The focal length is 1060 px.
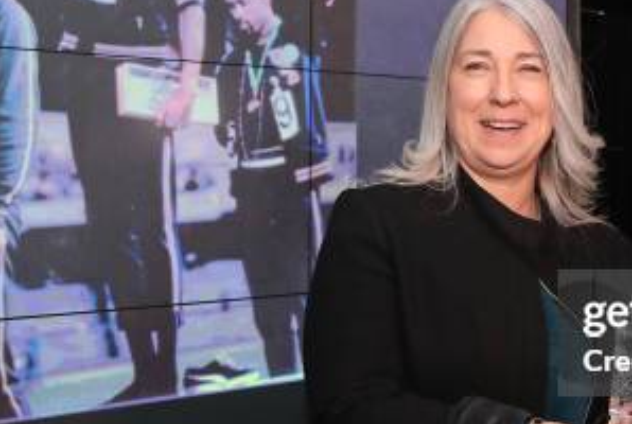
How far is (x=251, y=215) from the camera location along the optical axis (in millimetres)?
3622

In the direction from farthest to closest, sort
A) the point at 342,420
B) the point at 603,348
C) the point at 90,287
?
the point at 90,287 → the point at 342,420 → the point at 603,348

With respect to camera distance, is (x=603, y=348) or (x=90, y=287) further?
(x=90, y=287)

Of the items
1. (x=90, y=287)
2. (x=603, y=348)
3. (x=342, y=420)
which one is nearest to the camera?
(x=603, y=348)

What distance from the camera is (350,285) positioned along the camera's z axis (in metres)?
1.82

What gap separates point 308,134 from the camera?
3.78 metres

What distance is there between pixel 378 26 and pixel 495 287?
91.2 inches

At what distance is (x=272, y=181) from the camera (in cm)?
367

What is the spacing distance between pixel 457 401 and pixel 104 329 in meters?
1.75

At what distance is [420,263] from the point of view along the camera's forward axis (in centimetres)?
182

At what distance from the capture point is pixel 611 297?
1495mm

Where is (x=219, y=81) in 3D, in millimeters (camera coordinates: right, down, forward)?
(-312, -428, 3529)

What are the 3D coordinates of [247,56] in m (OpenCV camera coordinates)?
(-0.23, -0.52, 3.60)

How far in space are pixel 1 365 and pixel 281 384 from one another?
98 cm

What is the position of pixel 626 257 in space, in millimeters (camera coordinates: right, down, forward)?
(594, 88, 1984)

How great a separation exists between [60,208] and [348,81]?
1209 mm

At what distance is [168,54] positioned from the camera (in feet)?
11.2

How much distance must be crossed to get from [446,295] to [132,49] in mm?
1834

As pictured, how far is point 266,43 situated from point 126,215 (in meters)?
0.78

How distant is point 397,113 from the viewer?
4.06 meters

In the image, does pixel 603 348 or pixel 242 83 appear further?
pixel 242 83

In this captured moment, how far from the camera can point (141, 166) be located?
3.35 m

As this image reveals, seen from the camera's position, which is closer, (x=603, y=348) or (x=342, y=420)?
(x=603, y=348)
